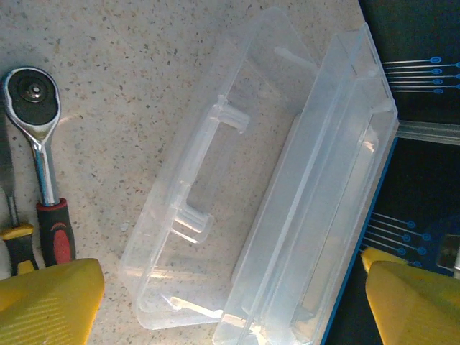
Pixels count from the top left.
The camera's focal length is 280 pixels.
To slide the yellow-handled screwdriver seen at (18, 241) toward the centre of the photo, which side of it should I push, left or right? left
Which direction, left or right, do you sweep the red-and-black grip seen at (56, 233) to get it closer to the gripper, as the camera sees it? right
I want to add a text label beside the red-and-black grip seen at (56, 233) on its side facing the gripper. Should it go to the right or left of the red-and-black grip seen at (56, 233)? right
If the camera swivels sideways, in which direction, left or right, does the yellow-handled screwdriver seen at (18, 241) get centred before it is lost? left
